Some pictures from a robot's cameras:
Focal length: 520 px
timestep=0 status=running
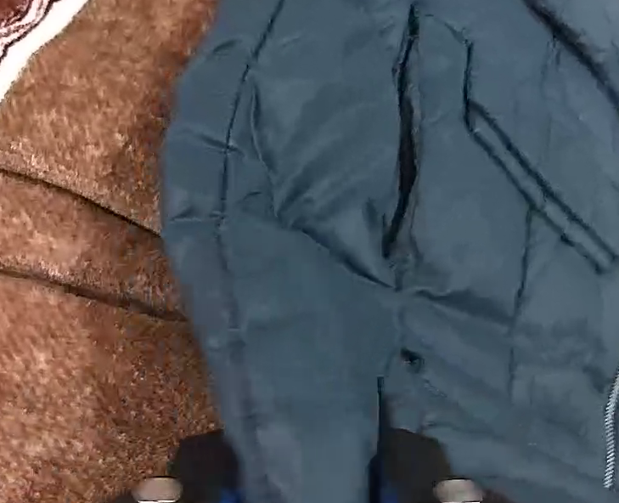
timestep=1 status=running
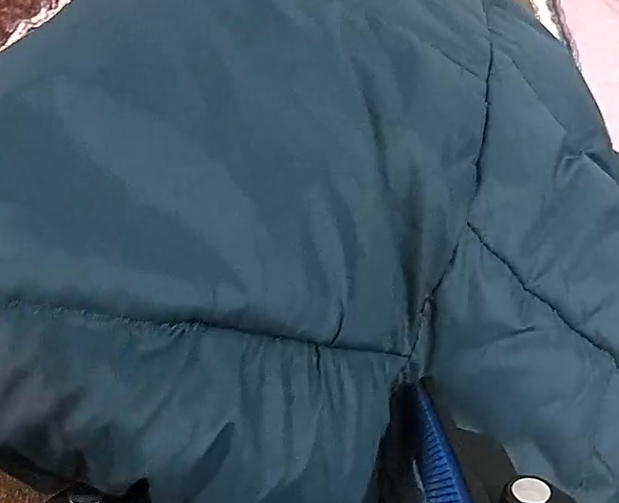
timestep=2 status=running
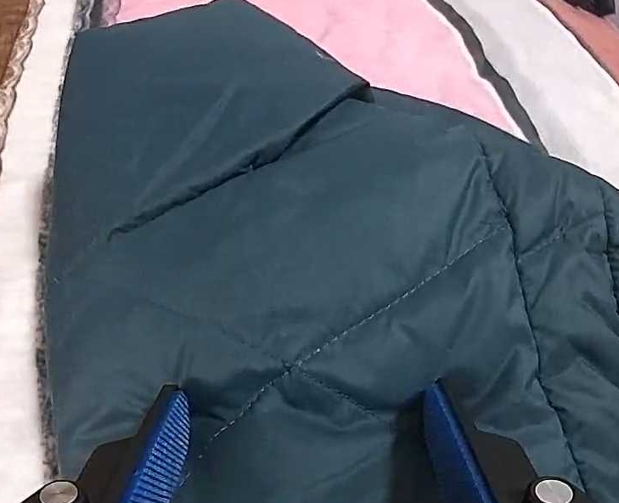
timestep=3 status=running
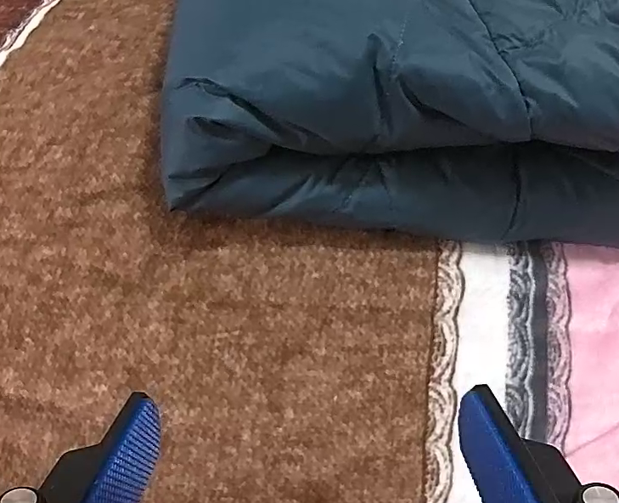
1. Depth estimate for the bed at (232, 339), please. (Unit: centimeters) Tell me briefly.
Roughly 20.8 cm.
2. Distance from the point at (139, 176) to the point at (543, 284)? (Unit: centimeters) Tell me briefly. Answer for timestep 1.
11.5 cm
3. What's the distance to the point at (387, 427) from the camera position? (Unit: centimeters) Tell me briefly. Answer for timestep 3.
Somewhere near 20.0 cm.
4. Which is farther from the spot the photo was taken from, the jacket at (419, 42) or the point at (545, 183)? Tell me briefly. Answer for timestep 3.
The point at (545, 183).
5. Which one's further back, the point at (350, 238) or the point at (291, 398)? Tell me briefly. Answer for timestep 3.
the point at (350, 238)
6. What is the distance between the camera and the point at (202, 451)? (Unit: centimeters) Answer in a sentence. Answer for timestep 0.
It's roughly 9.0 cm from the lens.
